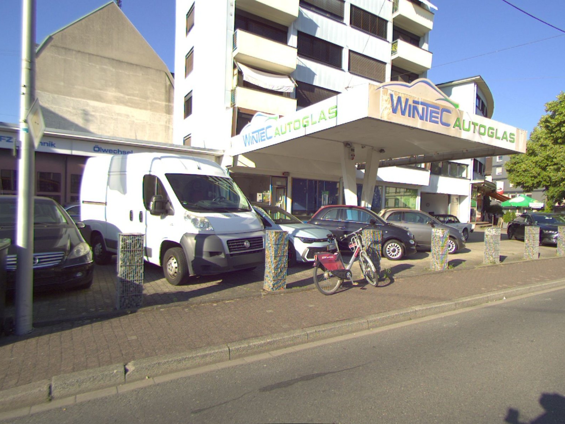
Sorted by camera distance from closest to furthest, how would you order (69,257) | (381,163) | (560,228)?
(69,257), (560,228), (381,163)

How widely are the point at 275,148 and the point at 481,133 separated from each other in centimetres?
881

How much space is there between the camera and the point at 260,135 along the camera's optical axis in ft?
44.4

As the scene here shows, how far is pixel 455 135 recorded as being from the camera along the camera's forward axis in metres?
10.6

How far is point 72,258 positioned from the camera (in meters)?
5.70

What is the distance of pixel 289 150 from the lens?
17155mm

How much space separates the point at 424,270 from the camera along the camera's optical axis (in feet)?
26.1

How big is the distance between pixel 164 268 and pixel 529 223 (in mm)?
10945

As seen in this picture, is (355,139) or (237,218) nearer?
(237,218)

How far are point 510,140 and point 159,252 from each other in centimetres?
1216

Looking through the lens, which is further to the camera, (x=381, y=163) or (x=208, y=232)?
(x=381, y=163)

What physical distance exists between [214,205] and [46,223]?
2750mm

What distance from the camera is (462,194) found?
2831 centimetres

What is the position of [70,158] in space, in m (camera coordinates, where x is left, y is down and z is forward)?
(8.78, -2.13, 14.86)

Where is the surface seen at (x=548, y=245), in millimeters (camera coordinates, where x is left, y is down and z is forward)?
(-11262, 1355, 14138)

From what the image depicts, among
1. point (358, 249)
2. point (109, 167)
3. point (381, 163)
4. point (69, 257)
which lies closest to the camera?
point (69, 257)

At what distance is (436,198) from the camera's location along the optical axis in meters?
29.8

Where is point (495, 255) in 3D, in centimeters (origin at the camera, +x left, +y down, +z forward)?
(-618, 122, 978)

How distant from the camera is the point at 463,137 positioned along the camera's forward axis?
10.8 metres

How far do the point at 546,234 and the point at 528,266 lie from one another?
7165 mm

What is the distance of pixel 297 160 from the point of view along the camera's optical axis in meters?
18.8

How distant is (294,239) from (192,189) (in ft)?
8.53

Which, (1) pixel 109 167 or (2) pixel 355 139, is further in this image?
(2) pixel 355 139
